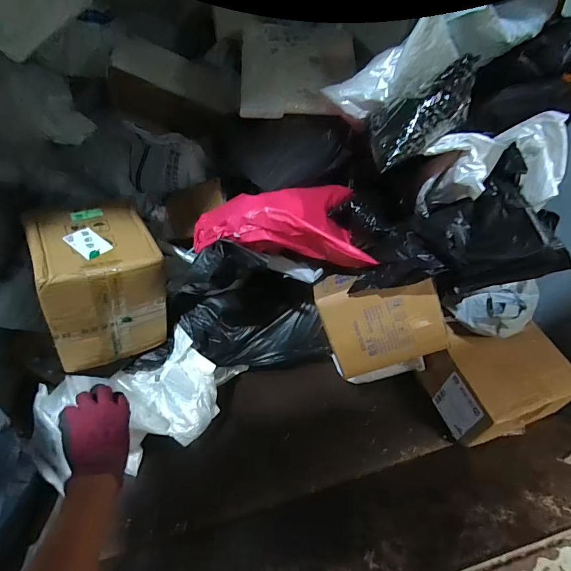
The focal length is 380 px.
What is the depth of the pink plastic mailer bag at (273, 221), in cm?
50.4
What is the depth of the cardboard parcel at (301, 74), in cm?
54.0
